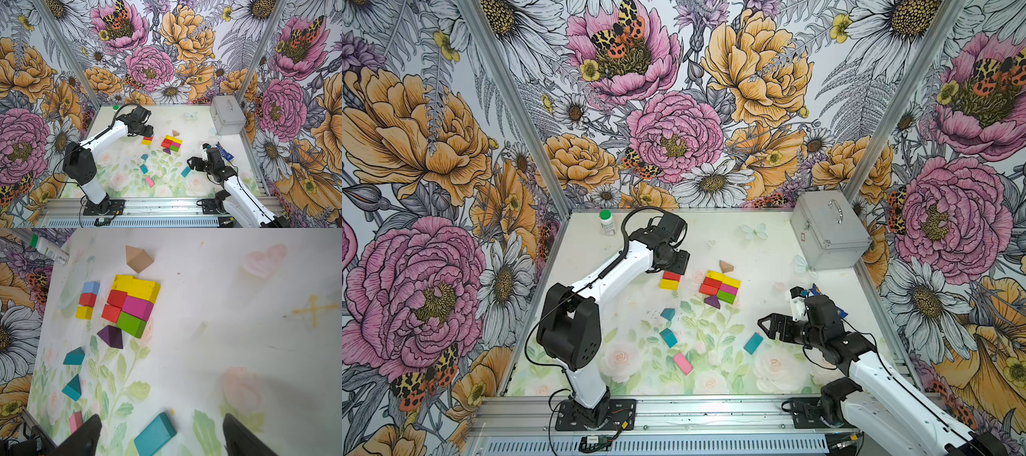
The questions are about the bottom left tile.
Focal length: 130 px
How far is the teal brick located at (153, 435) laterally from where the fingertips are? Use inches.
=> Left: 0.4 inches.
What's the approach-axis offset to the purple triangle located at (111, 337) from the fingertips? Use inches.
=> About 6.3 inches.
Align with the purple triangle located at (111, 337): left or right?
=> Left.
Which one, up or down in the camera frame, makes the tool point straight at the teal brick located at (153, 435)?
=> Down.
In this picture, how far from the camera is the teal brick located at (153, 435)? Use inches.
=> About 6.7 inches.
